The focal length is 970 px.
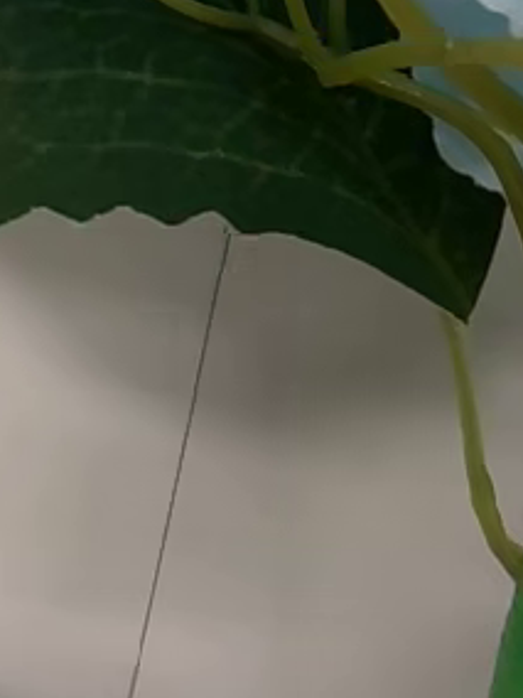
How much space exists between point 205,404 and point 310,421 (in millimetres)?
14

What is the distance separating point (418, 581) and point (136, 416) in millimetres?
41

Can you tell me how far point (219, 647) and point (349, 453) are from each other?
3.1 cm

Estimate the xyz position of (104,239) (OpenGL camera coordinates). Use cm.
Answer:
(-2.0, 1.4, -12.3)

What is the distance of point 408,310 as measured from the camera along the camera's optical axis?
119 mm

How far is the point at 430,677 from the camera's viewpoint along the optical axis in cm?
12.6

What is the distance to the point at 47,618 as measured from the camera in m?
0.133

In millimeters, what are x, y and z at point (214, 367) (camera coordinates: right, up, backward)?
(-6, -2, -124)

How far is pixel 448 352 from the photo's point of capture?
0.118 m

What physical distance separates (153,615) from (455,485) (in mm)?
43

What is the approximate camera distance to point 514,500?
12.1 cm

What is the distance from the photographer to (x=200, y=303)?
0.123 metres

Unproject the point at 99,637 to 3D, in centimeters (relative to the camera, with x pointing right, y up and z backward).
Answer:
(-2.1, -3.8, -13.2)

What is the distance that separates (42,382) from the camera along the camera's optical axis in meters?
0.128

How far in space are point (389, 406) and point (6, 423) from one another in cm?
5.0

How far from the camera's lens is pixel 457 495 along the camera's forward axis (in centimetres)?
12.2

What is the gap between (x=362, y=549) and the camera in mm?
125
